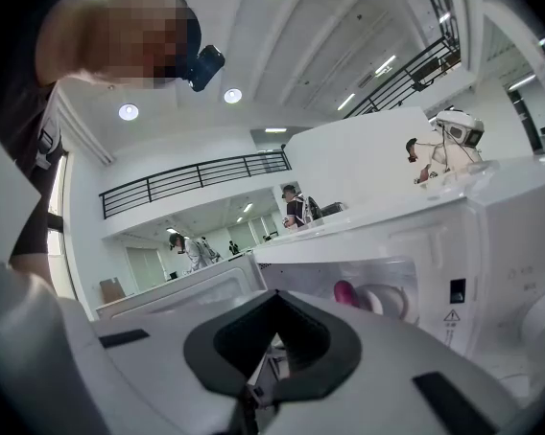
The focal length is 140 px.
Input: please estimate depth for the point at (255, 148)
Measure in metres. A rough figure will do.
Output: I'd estimate 5.0 m.
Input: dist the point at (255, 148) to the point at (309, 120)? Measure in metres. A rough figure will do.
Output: The distance is about 3.1 m.
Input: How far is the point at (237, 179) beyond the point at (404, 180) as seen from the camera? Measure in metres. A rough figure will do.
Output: My estimate is 2.5 m.
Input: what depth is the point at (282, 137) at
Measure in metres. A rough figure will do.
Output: Its depth is about 5.6 m.
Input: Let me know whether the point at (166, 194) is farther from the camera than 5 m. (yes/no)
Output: no
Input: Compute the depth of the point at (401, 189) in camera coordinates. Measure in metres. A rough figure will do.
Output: It's about 2.1 m away.
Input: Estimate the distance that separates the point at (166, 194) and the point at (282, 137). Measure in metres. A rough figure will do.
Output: 4.8 m or so.
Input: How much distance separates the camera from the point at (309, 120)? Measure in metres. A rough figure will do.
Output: It's roughly 5.8 m from the lens.
